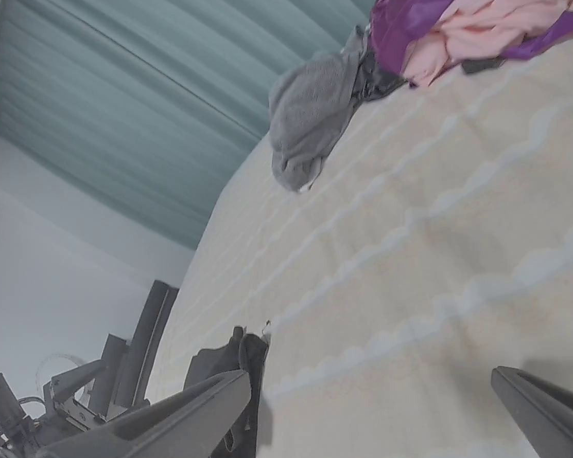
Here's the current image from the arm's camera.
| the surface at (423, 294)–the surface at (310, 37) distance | 155.1cm |
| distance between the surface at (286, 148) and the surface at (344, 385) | 33.7cm |
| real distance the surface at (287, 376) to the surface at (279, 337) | 4.8cm |
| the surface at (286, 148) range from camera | 40.7cm |
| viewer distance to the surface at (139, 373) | 207.4cm |
